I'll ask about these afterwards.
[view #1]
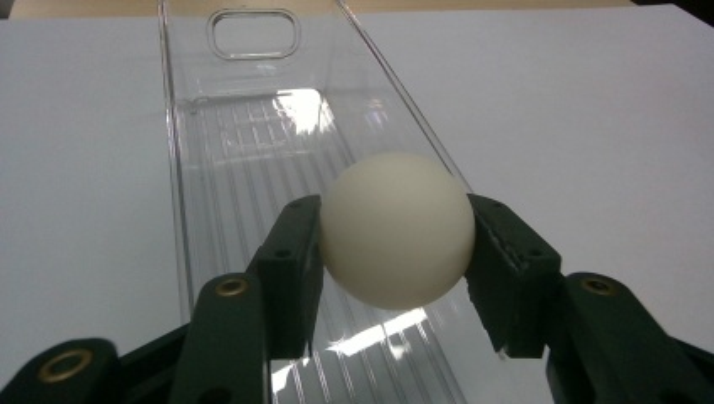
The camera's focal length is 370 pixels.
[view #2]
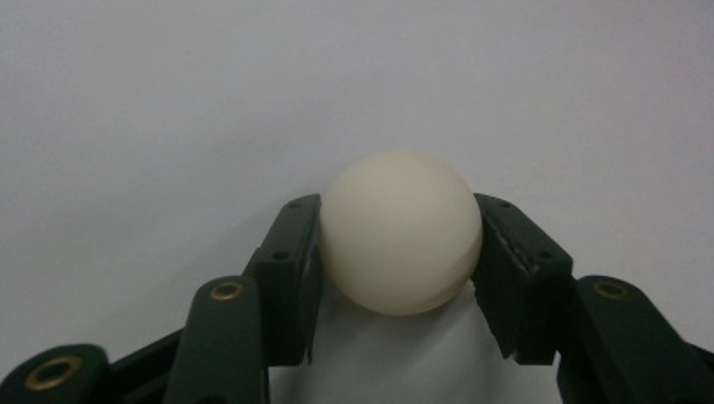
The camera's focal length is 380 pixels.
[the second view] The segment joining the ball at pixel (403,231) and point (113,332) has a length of 7.9 cm.
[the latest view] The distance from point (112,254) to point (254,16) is 11.5 cm.
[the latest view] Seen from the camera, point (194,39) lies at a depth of 15.5 cm.
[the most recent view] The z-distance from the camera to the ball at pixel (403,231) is 6.7 cm.
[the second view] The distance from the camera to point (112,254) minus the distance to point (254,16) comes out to -6.1 cm.
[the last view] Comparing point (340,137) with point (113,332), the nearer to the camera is point (113,332).
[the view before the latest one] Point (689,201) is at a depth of 26.4 cm.
